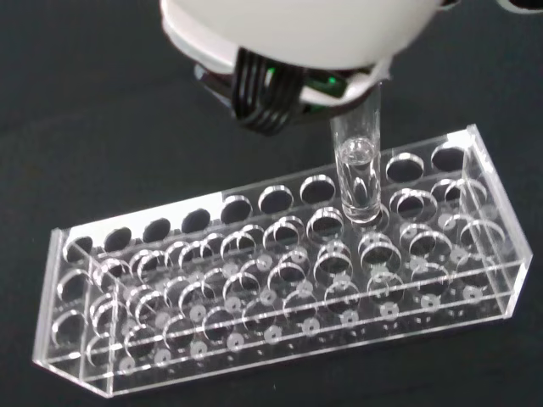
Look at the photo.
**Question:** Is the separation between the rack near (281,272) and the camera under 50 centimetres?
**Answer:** Yes.

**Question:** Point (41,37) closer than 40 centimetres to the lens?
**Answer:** No.

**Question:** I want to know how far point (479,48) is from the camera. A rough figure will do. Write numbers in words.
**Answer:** Forty-one centimetres.

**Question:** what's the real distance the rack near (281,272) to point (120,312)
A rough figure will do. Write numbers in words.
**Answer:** Eleven centimetres.

